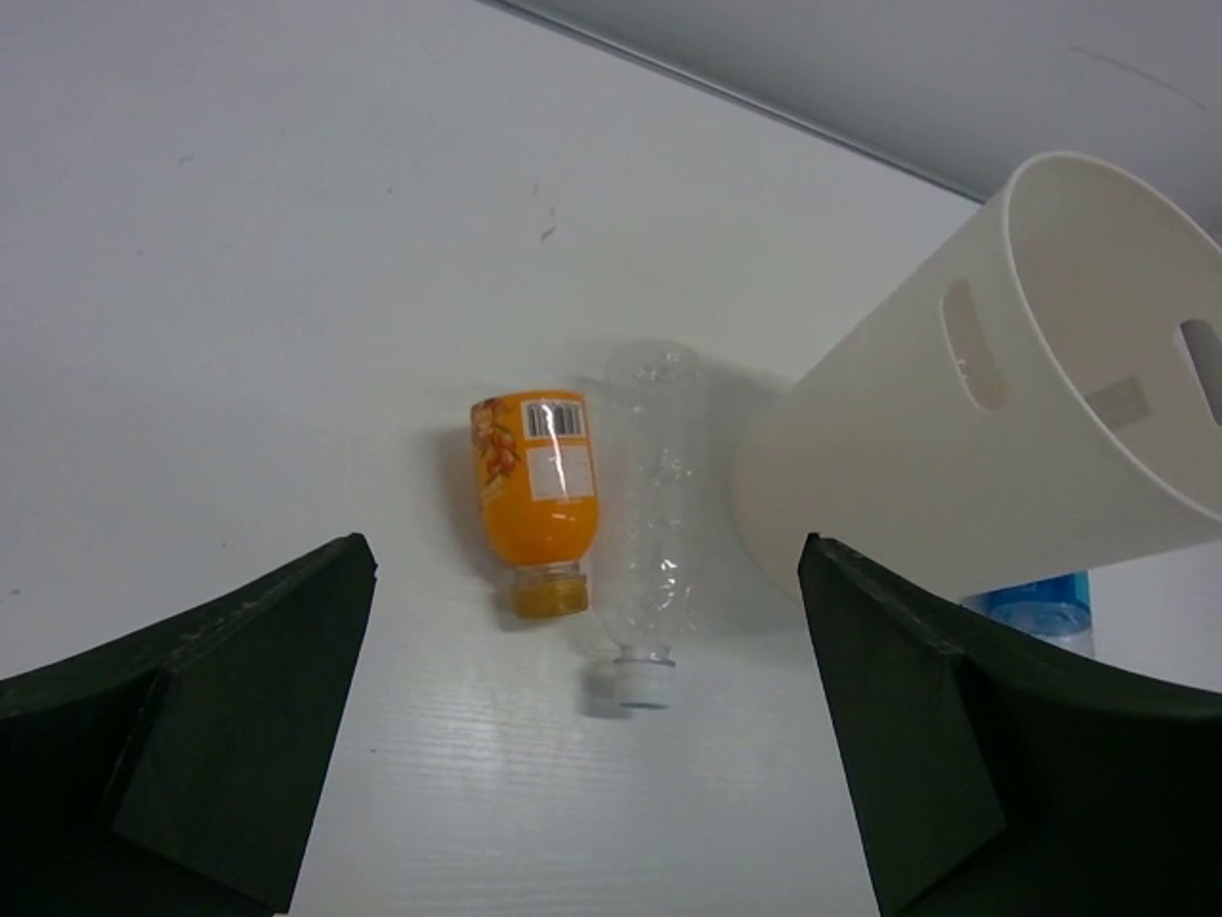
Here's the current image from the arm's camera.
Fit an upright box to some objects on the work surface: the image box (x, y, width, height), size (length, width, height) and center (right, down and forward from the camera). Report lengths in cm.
1. orange bottle: [470, 390, 128, 229]; [10.6, 5.5, 7.0]; [-4.2, 2.9, 39.3] cm

